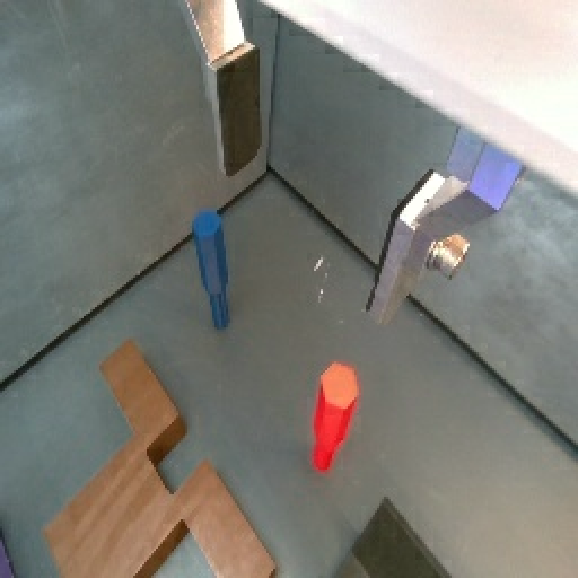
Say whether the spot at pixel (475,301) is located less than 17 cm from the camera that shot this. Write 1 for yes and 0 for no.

0

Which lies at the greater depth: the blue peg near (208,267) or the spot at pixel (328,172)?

the spot at pixel (328,172)

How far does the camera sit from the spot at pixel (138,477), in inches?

9.7 in

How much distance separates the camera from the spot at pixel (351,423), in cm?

29.8 cm

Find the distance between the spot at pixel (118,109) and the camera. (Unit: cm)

34.1 cm

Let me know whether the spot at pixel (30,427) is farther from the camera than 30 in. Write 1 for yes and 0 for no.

0

